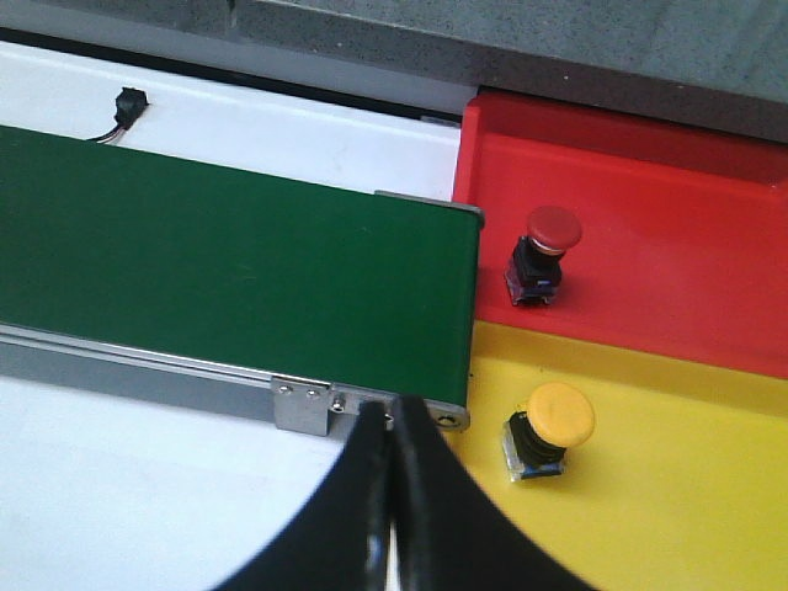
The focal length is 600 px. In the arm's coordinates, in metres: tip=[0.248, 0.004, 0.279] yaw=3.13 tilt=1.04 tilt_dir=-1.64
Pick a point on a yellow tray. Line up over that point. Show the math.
Yellow tray: at (671, 499)
Spot straight below the gripper: below the image
Error right in the image ≈ 0.195 m
Error up in the image ≈ 0.086 m
Image right, in the arm's axes = (cos(yaw), sin(yaw)) = (cos(3.13), sin(3.13)) = (-1.000, 0.012)
Image up, in the arm's axes = (-sin(yaw), cos(yaw)) = (-0.012, -1.000)
Move = error right × image right + error up × image up = 0.195 × (-1.000, 0.012) + 0.086 × (-0.012, -1.000) = (-0.196, -0.084) m
New position = tip + move = (0.248, 0.004) + (-0.196, -0.084) = (0.052, -0.080) m
Length of the move = √((-0.196)² + (-0.084)²) = 0.213 m
Lined up before the move (within 0.02 m)? 0.213 ≥ 0.02, so no
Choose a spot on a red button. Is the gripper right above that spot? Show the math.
Red button: at (554, 227)
Spot straight below the gripper: below the image
Error right in the image ≈ 0.122 m
Error up in the image ≈ 0.236 m
Image right, in the arm's axes = (cos(yaw), sin(yaw)) = (cos(3.13), sin(3.13)) = (-1.000, 0.012)
Image up, in the arm's axes = (-sin(yaw), cos(yaw)) = (-0.012, -1.000)
Move = error right × image right + error up × image up = 0.122 × (-1.000, 0.012) + 0.236 × (-0.012, -1.000) = (-0.125, -0.235) m
New position = tip + move = (0.248, 0.004) + (-0.125, -0.235) = (0.123, -0.231) m
Length of the move = √((-0.125)² + (-0.235)²) = 0.266 m
Lined up (within 0.02 m)? 0.266 ≥ 0.02, so no
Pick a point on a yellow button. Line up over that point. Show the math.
Yellow button: at (559, 411)
Spot straight below the gripper: below the image
Error right in the image ≈ 0.106 m
Error up in the image ≈ 0.105 m
Image right, in the arm's axes = (cos(yaw), sin(yaw)) = (cos(3.13), sin(3.13)) = (-1.000, 0.012)
Image up, in the arm's axes = (-sin(yaw), cos(yaw)) = (-0.012, -1.000)
Move = error right × image right + error up × image up = 0.106 × (-1.000, 0.012) + 0.105 × (-0.012, -1.000) = (-0.107, -0.104) m
New position = tip + move = (0.248, 0.004) + (-0.107, -0.104) = (0.141, -0.100) m
Length of the move = √((-0.107)² + (-0.104)²) = 0.149 m
Lined up before the move (within 0.02 m)? 0.149 ≥ 0.02, so no
